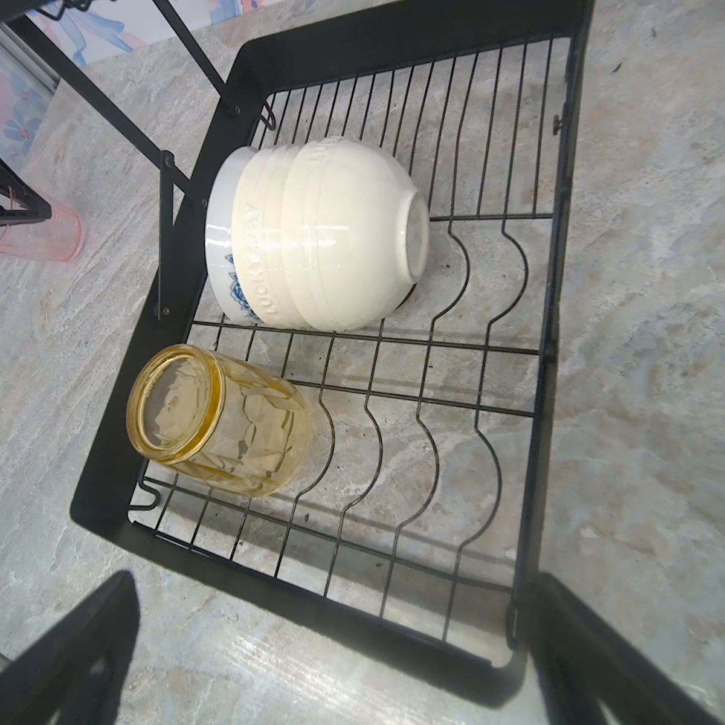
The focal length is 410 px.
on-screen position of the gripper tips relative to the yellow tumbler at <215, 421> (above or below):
below
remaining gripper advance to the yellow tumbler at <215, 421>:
4.5in
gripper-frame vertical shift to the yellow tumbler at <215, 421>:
down by 1.3in
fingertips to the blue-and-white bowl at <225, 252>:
left by 2.4in, then up by 1.3in, then forward by 7.4in
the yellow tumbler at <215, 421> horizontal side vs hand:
left
